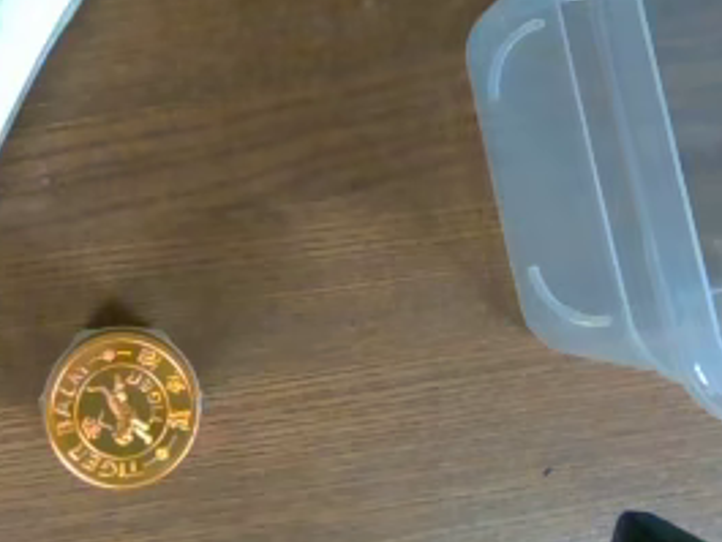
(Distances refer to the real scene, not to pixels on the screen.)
The distance separating the spot at pixel 252,445 and the spot at pixel 568,355 is roughly 10.4 cm.
Seen from the camera, the spot at pixel 568,355 lies at a depth of 29.7 cm.
The distance from the camera to the spot at pixel 252,445 is 27.1 cm.
